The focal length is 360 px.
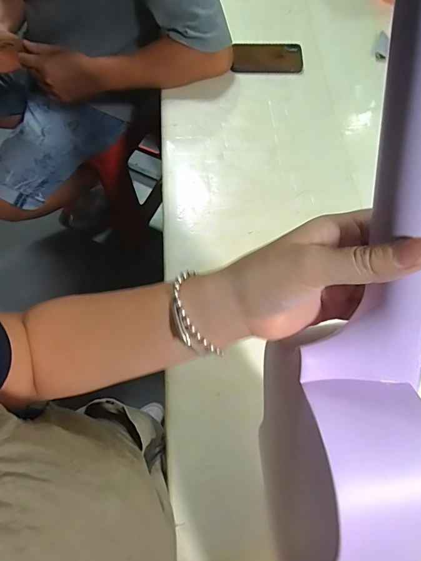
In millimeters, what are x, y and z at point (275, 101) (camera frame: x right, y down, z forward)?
(120, -332, 663)

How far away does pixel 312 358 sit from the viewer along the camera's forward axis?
0.21 meters

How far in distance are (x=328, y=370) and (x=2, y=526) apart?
0.567 feet

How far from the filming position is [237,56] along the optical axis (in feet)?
2.25

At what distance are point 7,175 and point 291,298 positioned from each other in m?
0.84

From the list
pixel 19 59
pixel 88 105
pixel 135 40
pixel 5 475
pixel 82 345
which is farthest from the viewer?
pixel 88 105

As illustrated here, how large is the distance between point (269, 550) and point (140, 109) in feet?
3.06

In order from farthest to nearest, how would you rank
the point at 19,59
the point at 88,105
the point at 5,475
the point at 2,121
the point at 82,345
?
the point at 2,121, the point at 88,105, the point at 19,59, the point at 82,345, the point at 5,475

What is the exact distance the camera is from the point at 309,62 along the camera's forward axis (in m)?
0.69

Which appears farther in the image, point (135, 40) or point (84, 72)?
point (135, 40)

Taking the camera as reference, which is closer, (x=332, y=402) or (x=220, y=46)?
(x=332, y=402)

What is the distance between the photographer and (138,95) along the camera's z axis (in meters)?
0.88

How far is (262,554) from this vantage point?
1.286 feet

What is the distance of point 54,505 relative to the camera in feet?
0.56

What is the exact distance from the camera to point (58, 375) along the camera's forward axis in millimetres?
275

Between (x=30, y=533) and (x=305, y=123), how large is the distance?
26.50 inches

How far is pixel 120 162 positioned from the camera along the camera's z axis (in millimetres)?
1043

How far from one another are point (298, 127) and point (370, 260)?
1.806 feet

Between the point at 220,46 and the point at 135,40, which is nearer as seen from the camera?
the point at 220,46

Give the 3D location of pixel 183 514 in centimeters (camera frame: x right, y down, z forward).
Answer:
(-3.1, 27.7, 42.4)

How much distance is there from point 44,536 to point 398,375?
194 millimetres

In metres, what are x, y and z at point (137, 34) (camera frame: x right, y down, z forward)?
(-0.151, -0.506, 0.737)

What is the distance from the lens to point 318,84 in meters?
0.66
